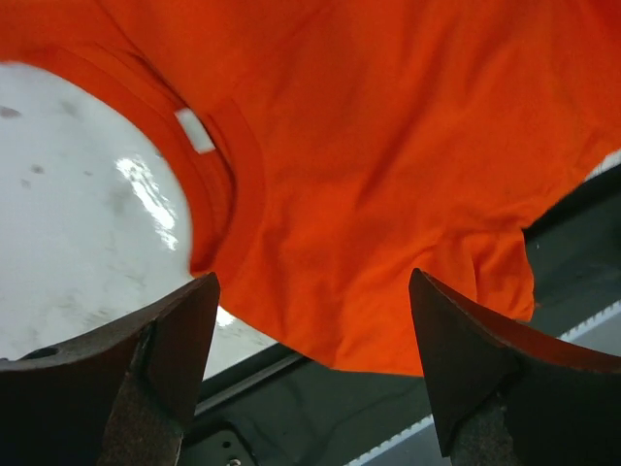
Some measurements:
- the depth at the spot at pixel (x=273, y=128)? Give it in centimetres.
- 25.4 centimetres
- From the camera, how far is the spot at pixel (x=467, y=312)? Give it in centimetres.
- 10.0 centimetres
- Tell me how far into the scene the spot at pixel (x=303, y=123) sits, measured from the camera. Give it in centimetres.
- 25.8 centimetres
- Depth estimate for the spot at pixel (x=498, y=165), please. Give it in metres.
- 0.305 metres
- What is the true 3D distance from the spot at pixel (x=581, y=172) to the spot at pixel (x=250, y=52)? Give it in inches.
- 11.6 inches
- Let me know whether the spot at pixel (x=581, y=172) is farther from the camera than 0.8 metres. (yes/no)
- no
